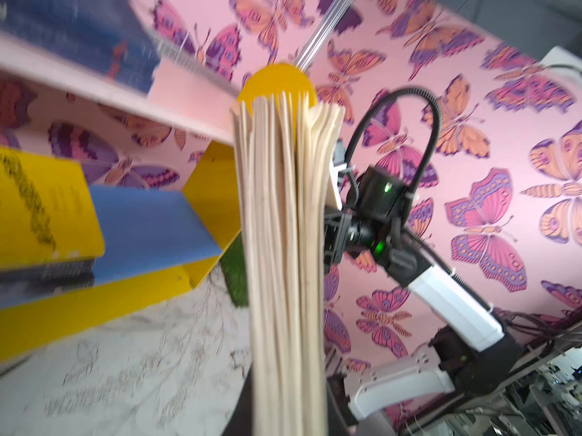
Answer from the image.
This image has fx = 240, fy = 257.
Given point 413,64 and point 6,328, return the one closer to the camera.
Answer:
point 6,328
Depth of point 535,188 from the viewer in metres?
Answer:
0.617
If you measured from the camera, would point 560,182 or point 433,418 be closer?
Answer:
point 560,182
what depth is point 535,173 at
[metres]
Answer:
0.617
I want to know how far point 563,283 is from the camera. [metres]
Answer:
0.600
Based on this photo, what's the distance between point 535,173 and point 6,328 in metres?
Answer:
1.083
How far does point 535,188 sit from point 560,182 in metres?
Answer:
0.044
